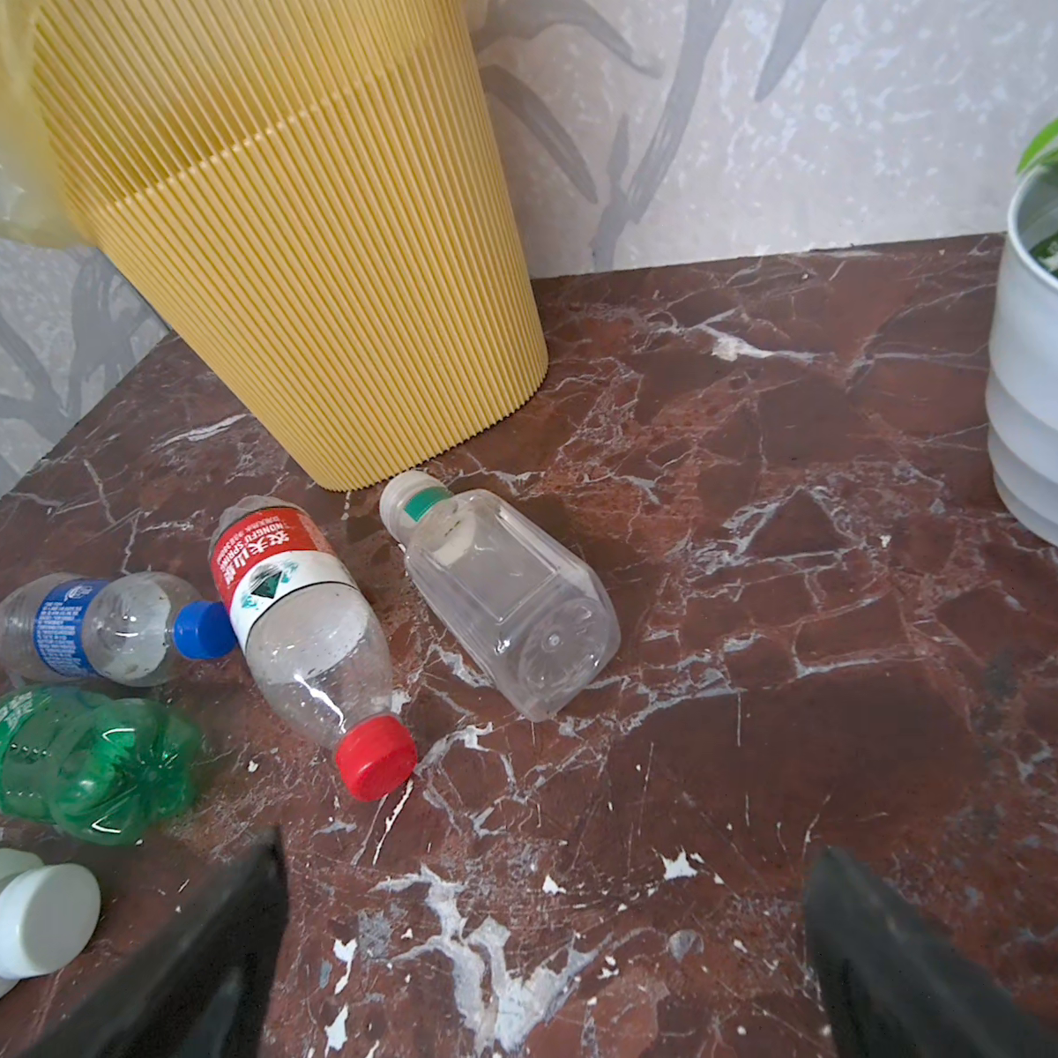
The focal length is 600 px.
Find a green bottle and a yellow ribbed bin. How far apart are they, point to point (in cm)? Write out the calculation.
Green bottle: at (69, 758), depth ≈ 27.2 cm
Yellow ribbed bin: at (274, 145), depth ≈ 26.4 cm
Gap in the image plane ≈ 27.5 cm
Depth gap = 27.2 − 26.4 = 0.8 cm
Straight-line distance = √(gap in the image plane² + depth gap²) = √(27.5² + 0.8²) = 27.5 cm
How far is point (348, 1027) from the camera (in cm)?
22.5
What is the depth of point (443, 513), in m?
0.299
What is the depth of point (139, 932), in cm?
27.4
